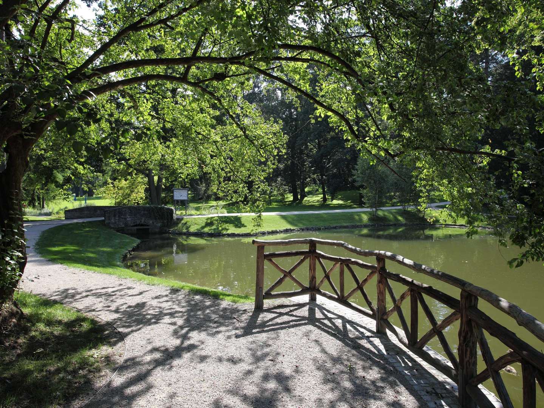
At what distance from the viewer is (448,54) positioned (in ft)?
13.8

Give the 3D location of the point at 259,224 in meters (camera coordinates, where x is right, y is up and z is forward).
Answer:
(-0.41, -0.68, 11.99)

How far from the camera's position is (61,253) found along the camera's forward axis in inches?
537

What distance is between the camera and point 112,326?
5949 mm

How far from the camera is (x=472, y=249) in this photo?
706 inches

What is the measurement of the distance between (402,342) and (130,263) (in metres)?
12.7

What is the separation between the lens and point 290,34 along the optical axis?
17.1 ft

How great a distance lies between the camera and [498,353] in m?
6.84

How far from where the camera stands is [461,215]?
5312 mm

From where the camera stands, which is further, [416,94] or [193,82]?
[193,82]

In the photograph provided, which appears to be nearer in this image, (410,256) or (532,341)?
(532,341)

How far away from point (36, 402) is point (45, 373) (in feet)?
1.81

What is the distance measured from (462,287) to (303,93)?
4020mm

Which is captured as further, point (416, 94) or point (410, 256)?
point (410, 256)

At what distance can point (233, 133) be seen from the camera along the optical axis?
11438 millimetres

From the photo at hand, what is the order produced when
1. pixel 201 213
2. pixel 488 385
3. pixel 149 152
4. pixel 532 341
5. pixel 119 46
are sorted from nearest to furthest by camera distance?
pixel 488 385
pixel 532 341
pixel 119 46
pixel 149 152
pixel 201 213

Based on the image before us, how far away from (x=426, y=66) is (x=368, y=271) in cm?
1028

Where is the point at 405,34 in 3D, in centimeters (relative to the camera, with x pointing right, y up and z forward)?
(194, 245, 521)

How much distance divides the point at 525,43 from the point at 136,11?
832 cm

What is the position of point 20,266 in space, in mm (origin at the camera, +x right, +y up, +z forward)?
(-3593, -898, 5148)

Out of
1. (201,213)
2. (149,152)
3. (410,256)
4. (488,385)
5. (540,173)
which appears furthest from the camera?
(201,213)

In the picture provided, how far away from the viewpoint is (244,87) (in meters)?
9.48

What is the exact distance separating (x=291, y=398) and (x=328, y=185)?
126 ft
